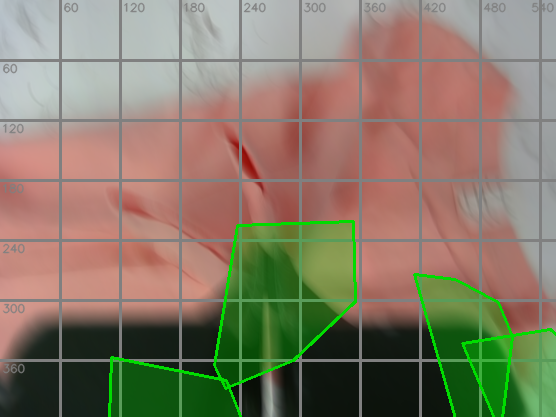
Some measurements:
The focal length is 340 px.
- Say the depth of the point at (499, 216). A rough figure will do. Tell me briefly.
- Estimated at 23 centimetres.
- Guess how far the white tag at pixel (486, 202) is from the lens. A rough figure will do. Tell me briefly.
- I'd say 24 centimetres.
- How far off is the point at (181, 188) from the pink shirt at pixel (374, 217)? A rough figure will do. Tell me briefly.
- I'd say 15 centimetres.
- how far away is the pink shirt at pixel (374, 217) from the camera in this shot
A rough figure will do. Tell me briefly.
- It's 25 centimetres away.
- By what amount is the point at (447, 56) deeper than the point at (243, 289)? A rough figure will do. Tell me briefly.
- Around 14 centimetres deeper.
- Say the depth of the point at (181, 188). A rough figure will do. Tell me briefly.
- Roughly 28 centimetres from the viewpoint.
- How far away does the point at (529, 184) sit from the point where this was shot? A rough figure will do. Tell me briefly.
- The camera is 23 centimetres from the point at (529, 184).
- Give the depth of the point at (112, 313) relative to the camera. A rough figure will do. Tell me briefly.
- The camera is 30 centimetres from the point at (112, 313).
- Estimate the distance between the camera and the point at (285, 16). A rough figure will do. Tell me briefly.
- Depth: 26 centimetres.
